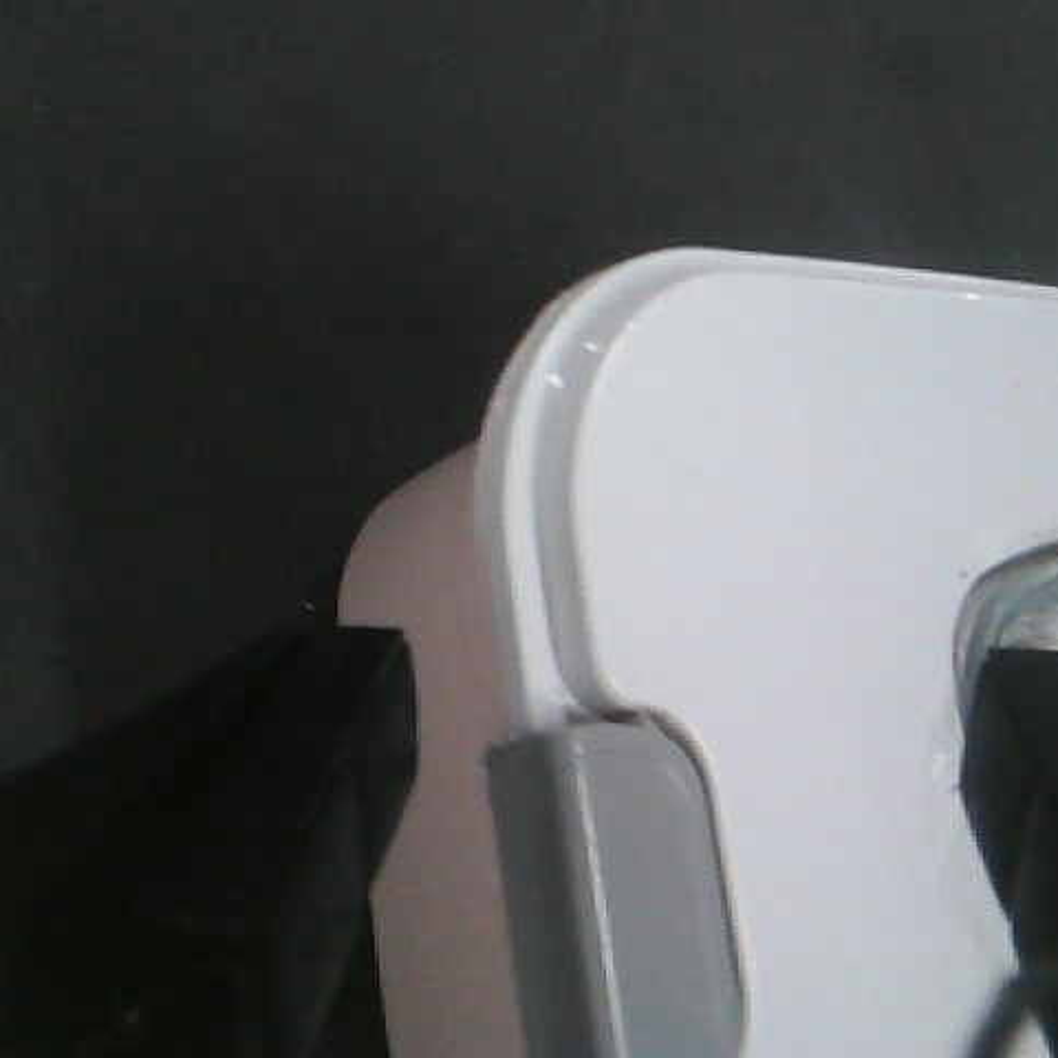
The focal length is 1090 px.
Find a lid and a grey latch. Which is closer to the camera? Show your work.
Lid: pixel (878, 505), depth ≈ 22.8 cm
Grey latch: pixel (616, 880), depth ≈ 17.3 cm
Comparison: 17.3 < 22.8
Closer to the camera: grey latch
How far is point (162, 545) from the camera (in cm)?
28.9
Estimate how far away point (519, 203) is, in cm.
38.3
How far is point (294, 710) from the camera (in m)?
0.10
